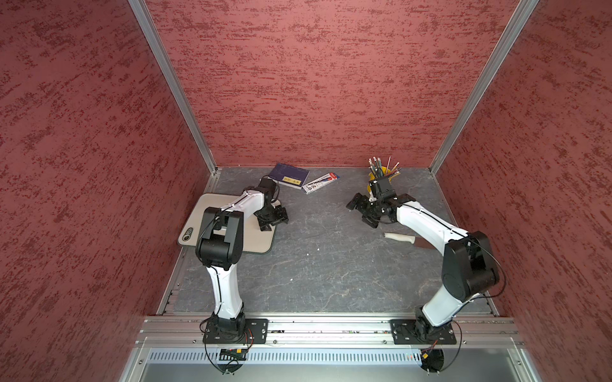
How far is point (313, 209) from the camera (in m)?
1.066
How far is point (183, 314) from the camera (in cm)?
80.1
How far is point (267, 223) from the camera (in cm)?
89.2
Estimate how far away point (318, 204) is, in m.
1.091
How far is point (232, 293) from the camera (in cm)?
61.6
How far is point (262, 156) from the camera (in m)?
1.216
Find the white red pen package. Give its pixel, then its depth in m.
(326, 179), 1.162 m
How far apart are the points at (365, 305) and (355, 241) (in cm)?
24.5
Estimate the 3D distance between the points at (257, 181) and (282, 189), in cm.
14.1
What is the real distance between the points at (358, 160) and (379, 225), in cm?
39.0
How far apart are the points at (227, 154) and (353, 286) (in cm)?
88.5
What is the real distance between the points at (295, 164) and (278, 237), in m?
0.450
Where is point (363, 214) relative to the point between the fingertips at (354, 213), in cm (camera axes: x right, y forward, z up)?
1.3, -10.2, 0.5
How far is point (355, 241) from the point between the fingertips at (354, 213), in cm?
13.2
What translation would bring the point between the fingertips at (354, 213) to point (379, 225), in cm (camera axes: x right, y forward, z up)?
12.5, 9.0, -6.5
